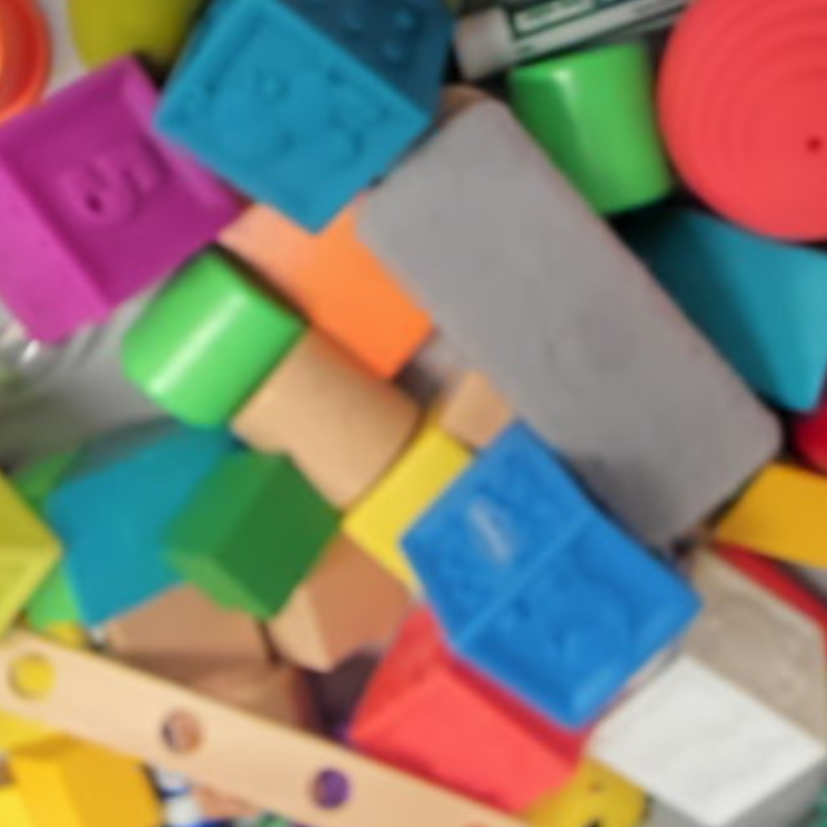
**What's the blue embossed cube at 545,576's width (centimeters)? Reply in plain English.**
From the image, the width of the blue embossed cube at 545,576 is estimated at 7 centimeters.

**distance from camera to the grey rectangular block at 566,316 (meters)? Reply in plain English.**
The grey rectangular block at 566,316 has a depth from the camera of 0.34 meters.

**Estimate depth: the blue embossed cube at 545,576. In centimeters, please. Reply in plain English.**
The blue embossed cube at 545,576 sits 33 centimeters from the camera.

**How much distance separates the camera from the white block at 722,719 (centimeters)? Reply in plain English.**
The white block at 722,719 has a depth from the camera of 39 centimeters.

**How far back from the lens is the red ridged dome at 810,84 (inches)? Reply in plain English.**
From the lens, the red ridged dome at 810,84 is about 13 inches away.

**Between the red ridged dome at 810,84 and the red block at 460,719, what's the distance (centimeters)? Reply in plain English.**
Measured point to point, the red ridged dome at 810,84 and the red block at 460,719 are 21 centimeters apart.

